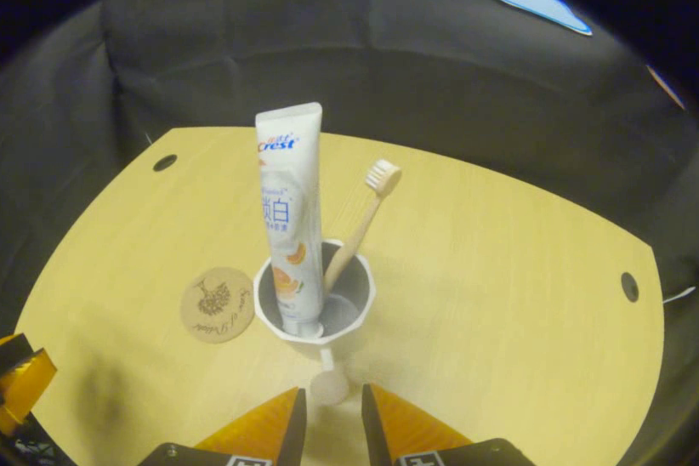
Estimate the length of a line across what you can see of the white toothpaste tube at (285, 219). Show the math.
Real span ~ 3.1 cm
Opposite edges: (264, 220), (320, 219)
Span in pixels = sqrt((320 - 264)**2 + (220 - 219)**2) = 56 px
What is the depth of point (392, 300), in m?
0.273
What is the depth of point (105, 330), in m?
0.276
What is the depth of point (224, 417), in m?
0.220
